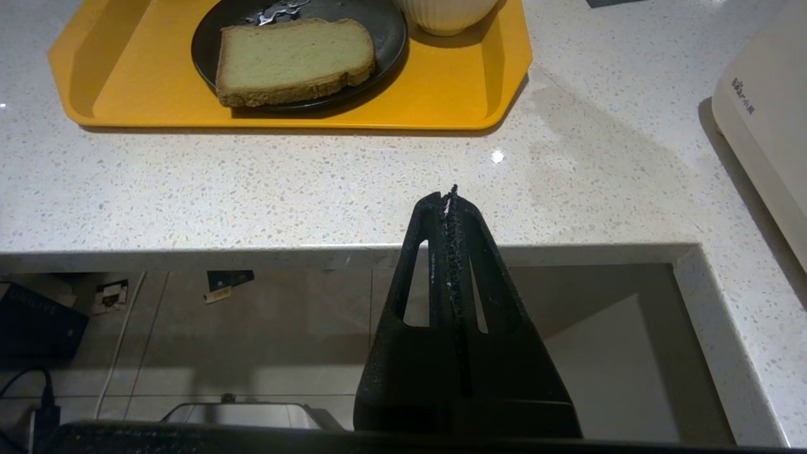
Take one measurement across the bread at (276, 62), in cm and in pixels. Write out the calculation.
Actual span ~ 13.6 cm
Edge pixels: (217, 68), (374, 54)
Span in pixels = sqrt((374 - 217)**2 + (68 - 54)**2) = 158 px
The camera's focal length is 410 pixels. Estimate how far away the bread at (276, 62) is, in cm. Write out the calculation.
Depth = focal length * actual span / span in pixels = 410 * 13.6 / 158 = 35.3 cm
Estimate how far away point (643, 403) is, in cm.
42.7
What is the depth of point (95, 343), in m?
1.122
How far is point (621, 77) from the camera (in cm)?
39.6
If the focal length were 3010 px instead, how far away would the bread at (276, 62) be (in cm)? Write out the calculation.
Depth = focal length * actual span / span in pixels = 3010 * 13.6 / 158 = 259.1 cm
